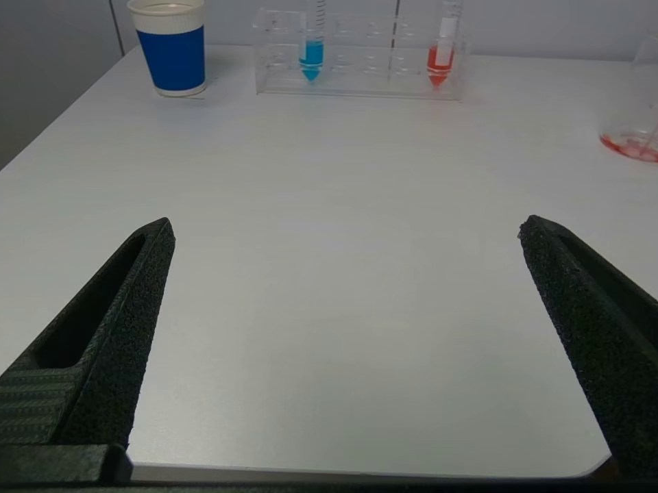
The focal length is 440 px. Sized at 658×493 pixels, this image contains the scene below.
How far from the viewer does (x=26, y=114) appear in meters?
0.759

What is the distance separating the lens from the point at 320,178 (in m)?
0.386

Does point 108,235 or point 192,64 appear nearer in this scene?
point 108,235

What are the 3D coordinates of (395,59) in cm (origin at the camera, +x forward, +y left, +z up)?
(54.4, -8.1, 23.0)

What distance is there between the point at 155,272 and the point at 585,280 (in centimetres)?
9.6

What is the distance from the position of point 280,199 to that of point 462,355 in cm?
18.6

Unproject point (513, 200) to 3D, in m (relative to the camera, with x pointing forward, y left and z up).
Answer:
(0.375, -0.155, 0.039)

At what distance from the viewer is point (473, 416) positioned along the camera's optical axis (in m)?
0.229

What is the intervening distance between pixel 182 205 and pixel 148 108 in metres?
0.191

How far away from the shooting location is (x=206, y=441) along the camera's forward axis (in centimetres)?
21.4

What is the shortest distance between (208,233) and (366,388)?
16.5cm

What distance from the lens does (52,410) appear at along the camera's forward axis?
0.064 metres

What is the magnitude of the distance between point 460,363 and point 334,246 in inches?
4.65

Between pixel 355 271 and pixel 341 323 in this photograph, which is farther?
pixel 355 271

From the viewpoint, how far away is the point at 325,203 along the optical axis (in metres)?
0.359

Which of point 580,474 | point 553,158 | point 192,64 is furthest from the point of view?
point 192,64

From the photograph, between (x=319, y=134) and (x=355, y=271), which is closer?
(x=355, y=271)

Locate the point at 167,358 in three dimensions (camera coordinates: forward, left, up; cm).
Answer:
(24.7, 9.1, -6.3)

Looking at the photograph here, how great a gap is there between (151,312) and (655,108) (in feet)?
1.638

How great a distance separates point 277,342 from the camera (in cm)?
25.8

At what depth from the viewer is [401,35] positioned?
63.5 cm

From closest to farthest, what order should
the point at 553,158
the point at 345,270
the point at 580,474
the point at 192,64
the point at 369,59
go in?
1. the point at 580,474
2. the point at 345,270
3. the point at 553,158
4. the point at 192,64
5. the point at 369,59

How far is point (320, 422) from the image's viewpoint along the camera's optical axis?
0.732 feet
